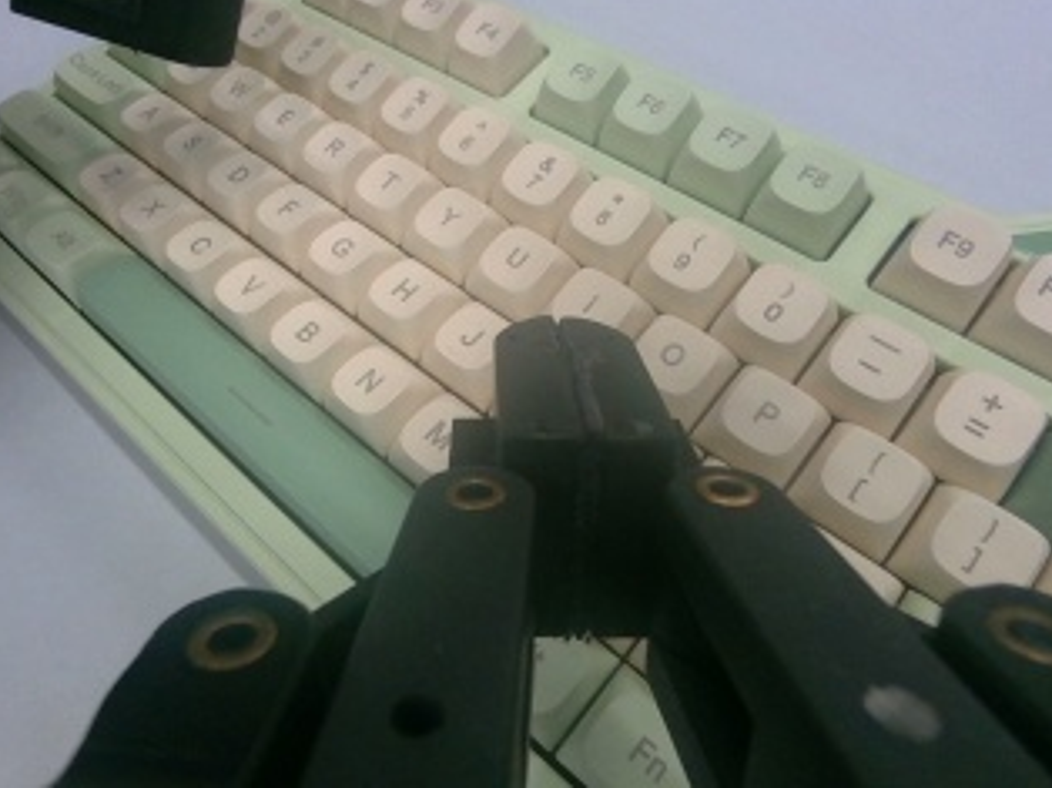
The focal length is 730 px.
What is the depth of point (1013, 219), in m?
0.141
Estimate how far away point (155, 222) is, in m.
0.166
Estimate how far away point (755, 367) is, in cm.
13.0
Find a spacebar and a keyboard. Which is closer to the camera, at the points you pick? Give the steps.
Spacebar: pixel (336, 487), depth ≈ 13.1 cm
Keyboard: pixel (266, 233), depth ≈ 16.1 cm
Depths: 13.1 < 16.1
Closer: spacebar
